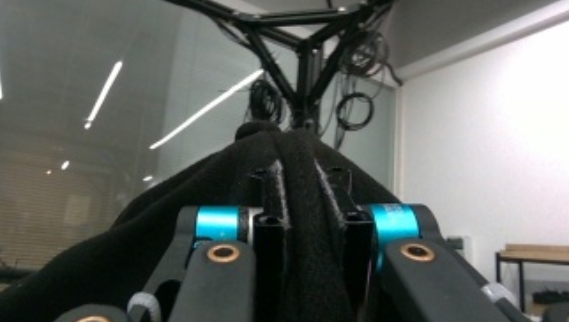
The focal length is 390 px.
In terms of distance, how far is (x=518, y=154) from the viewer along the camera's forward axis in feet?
10.429

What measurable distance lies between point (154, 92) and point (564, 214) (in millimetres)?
3018

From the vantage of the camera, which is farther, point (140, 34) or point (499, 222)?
point (499, 222)

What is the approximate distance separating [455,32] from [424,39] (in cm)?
35.6

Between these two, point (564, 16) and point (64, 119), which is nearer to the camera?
point (64, 119)

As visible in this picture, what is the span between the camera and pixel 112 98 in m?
2.514

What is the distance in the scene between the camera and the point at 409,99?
4.225 metres

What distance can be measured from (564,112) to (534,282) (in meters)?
1.270

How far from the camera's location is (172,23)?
2838 millimetres

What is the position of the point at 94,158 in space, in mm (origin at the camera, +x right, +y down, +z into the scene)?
(-1231, -18, 2400)

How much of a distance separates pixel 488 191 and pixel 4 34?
3.686 m

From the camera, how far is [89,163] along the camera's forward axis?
2377mm

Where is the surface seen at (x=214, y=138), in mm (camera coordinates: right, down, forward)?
(-535, -166, 2902)

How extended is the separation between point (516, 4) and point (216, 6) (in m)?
3.065

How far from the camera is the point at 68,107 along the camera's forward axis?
2.357 meters

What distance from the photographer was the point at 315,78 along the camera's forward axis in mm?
1600

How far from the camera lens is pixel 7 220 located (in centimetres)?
208.0

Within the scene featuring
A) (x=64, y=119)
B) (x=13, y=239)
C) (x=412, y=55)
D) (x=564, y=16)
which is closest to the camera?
(x=13, y=239)

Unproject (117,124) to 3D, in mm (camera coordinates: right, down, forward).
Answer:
(-1123, -244, 2513)

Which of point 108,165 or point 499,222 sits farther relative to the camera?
point 499,222

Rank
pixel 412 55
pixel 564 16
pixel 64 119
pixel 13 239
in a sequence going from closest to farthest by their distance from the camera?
1. pixel 13 239
2. pixel 64 119
3. pixel 564 16
4. pixel 412 55

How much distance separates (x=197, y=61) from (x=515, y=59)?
263.2 centimetres

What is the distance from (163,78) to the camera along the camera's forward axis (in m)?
2.737
